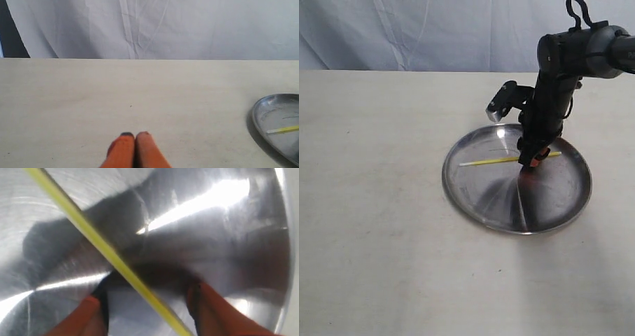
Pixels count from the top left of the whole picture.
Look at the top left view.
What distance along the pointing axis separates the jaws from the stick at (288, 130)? 29.1 centimeters
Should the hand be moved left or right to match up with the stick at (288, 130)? right
